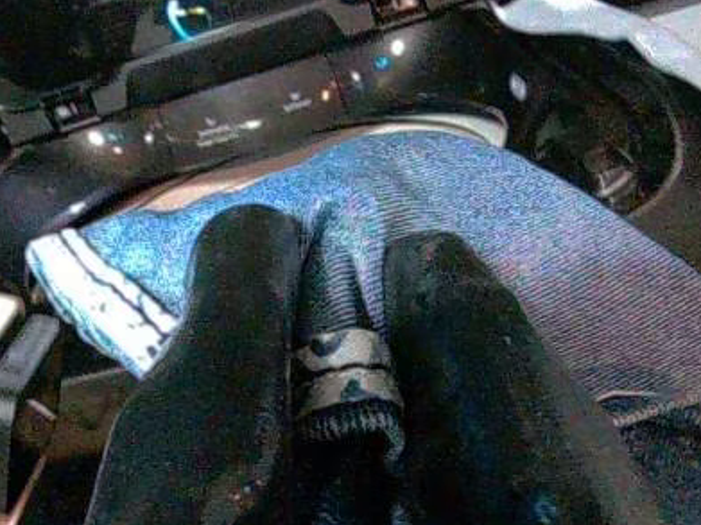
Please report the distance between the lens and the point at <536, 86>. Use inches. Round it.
That's 20 in.
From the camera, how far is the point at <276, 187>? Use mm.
121 mm, roughly.
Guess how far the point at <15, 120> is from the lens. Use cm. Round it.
It's about 66 cm away.
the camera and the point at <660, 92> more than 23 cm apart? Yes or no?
Yes
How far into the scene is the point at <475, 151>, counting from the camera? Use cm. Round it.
15 cm.
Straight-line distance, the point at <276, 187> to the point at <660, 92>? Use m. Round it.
About 0.32 m.
